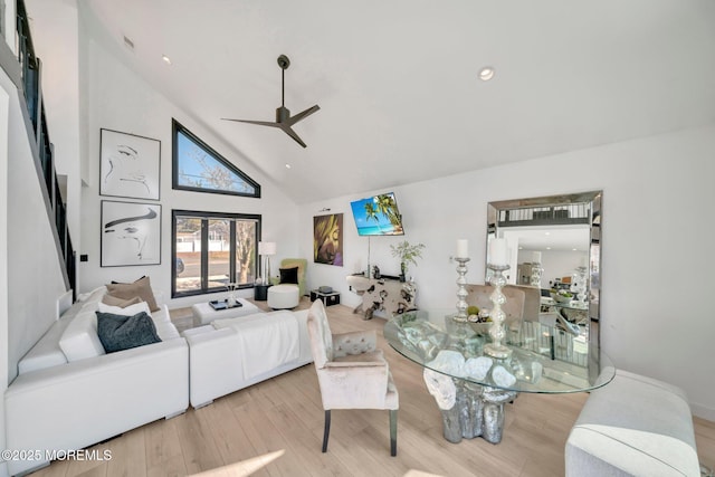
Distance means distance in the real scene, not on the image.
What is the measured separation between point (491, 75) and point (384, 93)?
42.4 inches

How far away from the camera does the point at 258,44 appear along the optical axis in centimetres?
291

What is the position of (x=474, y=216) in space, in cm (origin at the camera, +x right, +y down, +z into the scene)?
(163, -31, 362)

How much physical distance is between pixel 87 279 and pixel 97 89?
328cm

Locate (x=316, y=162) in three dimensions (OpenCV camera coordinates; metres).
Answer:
(-0.75, -1.40, 4.78)

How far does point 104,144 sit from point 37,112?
2.86 metres

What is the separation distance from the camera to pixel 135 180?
15.8 feet

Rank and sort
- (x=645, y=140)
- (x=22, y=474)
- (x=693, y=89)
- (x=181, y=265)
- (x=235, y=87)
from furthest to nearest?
(x=181, y=265) → (x=235, y=87) → (x=645, y=140) → (x=693, y=89) → (x=22, y=474)

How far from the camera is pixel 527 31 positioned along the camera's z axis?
198cm

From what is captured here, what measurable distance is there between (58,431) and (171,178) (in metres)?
4.75

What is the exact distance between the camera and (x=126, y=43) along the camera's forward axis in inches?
155

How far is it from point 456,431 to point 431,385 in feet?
1.20

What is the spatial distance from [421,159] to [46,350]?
13.5 feet

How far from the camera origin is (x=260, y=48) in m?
2.95

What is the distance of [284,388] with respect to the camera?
8.23 feet

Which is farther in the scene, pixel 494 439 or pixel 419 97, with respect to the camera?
pixel 419 97

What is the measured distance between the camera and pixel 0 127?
1453mm

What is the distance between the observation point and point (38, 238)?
2.05m

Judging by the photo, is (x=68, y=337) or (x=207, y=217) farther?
(x=207, y=217)

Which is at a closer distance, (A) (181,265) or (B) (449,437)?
(B) (449,437)

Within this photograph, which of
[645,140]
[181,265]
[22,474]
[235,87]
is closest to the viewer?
[22,474]

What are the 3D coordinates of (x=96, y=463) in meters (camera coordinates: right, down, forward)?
(-1.66, 1.43, 1.65)

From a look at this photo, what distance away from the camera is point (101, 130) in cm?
451
